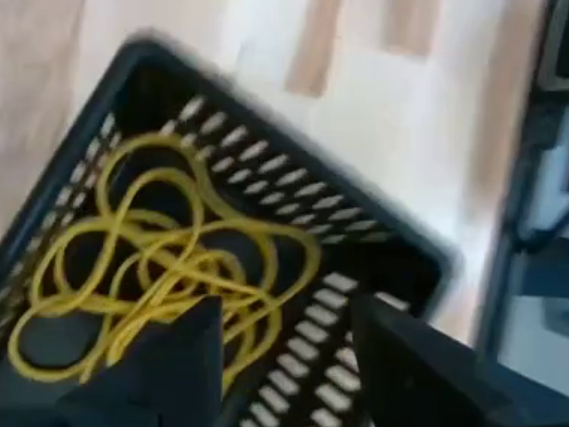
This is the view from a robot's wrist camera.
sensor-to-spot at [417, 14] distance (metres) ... 0.199
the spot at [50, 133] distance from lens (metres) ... 0.149
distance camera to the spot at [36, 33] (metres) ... 0.145
